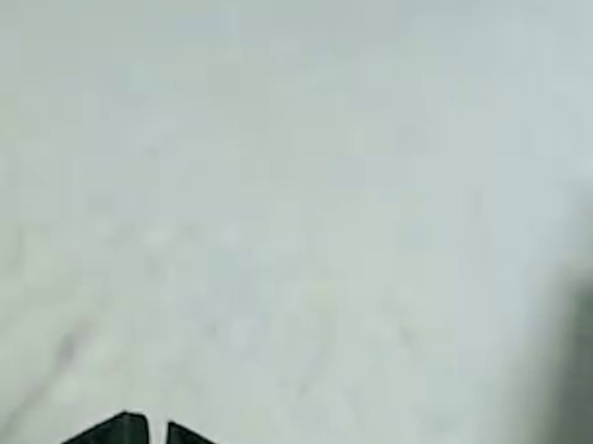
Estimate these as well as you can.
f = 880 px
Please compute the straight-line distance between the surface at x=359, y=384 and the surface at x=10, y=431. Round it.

Just about 3 in.

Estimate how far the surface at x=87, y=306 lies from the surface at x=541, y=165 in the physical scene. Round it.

About 6 in, straight-line.

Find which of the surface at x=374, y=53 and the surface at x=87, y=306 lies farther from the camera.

That's the surface at x=374, y=53.

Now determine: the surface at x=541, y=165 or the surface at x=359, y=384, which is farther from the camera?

That would be the surface at x=541, y=165.

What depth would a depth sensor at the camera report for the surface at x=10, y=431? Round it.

Its depth is about 7 in.

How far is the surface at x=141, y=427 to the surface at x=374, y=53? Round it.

Estimated: 8 in.

